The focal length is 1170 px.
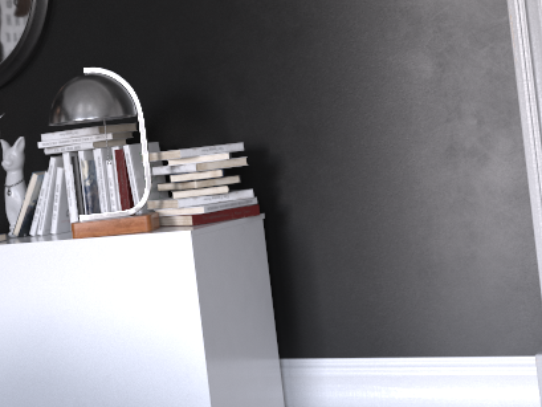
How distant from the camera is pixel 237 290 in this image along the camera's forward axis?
411 cm

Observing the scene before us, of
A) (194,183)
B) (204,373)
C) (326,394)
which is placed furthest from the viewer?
(326,394)

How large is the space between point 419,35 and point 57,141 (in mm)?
1383

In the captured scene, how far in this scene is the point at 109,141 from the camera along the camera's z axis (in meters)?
4.40

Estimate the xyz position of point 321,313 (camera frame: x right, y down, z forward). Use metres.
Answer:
(0.18, 0.40, 4.40)

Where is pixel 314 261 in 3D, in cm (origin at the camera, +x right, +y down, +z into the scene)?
(16, 21, 439)

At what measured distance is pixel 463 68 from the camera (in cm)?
409

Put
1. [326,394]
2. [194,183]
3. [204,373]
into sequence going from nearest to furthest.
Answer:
[204,373]
[194,183]
[326,394]

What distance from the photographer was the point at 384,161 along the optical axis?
424 centimetres

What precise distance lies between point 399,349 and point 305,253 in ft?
1.57

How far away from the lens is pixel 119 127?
4.41m

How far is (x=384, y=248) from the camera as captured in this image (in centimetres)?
427

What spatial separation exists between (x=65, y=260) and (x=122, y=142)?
2.00ft

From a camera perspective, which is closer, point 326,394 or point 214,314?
point 214,314

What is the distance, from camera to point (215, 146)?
419 cm

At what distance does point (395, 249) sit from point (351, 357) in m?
0.44

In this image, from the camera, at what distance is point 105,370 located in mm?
4033

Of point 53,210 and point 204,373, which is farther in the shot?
point 53,210

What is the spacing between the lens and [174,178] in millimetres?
4126

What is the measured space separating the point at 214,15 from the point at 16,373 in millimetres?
1526

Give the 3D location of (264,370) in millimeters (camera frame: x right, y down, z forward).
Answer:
(-27, 595, 4247)

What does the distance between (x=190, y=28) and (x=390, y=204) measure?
1030 mm

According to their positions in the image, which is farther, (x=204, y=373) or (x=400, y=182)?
(x=400, y=182)
